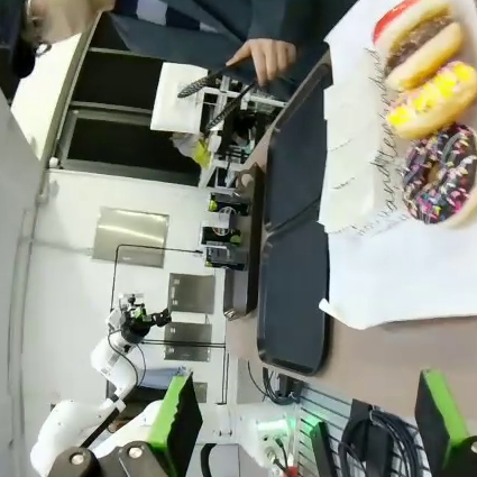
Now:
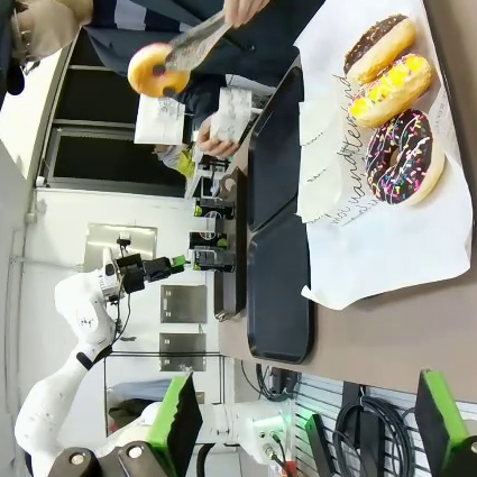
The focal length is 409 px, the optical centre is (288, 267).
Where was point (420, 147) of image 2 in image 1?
[466, 167]
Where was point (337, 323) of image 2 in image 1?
[355, 340]
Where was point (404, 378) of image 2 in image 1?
hidden
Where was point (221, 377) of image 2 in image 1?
[225, 370]
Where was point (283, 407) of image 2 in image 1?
[288, 411]
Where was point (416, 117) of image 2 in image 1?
[463, 132]
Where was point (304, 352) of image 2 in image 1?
[317, 365]
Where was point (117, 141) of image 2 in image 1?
[134, 127]
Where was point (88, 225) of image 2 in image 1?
[100, 208]
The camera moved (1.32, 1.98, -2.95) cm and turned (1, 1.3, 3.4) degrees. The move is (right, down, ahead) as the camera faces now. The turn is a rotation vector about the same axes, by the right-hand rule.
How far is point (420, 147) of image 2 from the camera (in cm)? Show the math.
Same point in image 1: (466, 167)
Lens distortion: too large to triangulate
Depth by eye ≈ 30.9 cm
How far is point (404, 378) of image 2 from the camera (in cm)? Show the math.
Same point in image 1: hidden, so can't triangulate
Depth by eye ≈ 38.1 cm
